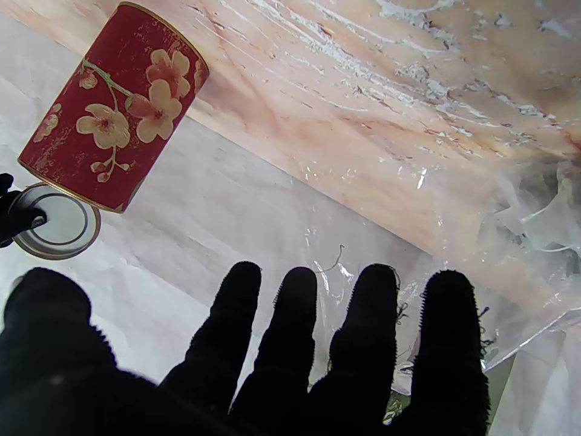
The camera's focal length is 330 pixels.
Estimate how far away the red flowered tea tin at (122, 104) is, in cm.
28.3
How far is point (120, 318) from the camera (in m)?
0.487
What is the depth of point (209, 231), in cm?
52.0
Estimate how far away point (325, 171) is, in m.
0.438
